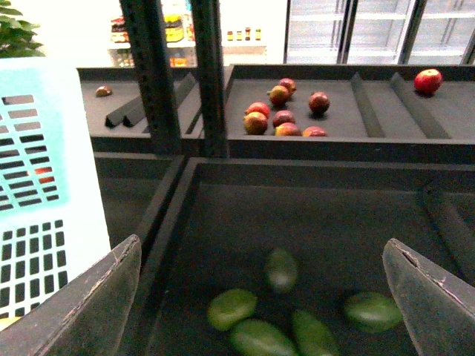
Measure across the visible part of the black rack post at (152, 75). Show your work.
True size ≈ 7.7 cm
Edge pixels: (138, 79), (170, 72)
Size in the image = √((170 − 138)² + (79 − 72)²) = 33 px
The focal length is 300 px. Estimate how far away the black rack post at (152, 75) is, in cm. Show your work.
Depth = focal length × true size / size in the image = 300 × 7.7 / 33 = 70.0 cm
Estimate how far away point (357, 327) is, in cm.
46.3
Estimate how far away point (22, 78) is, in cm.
29.3
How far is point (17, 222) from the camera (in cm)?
37.5
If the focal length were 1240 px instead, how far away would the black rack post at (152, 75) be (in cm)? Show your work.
Depth = focal length × true size / size in the image = 1240 × 7.7 / 33 = 289.3 cm
